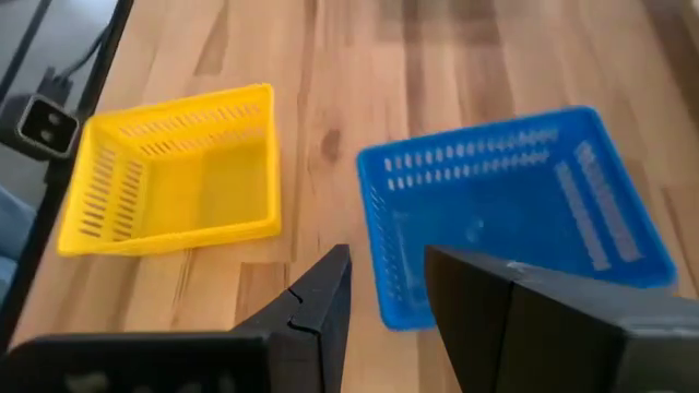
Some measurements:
Q: Which direction, left or right, aligns the end effector with the yellow basket at x=176, y=183?
A: left
Q: Along the approach direction, how far is the blue basket at x=513, y=190 past the fingertips? Report lengths in mm.
A: 153 millimeters
Q: what sideways move puts the gripper in line with the blue basket at x=513, y=190? Report lengths in mm.
A: right: 105 millimeters
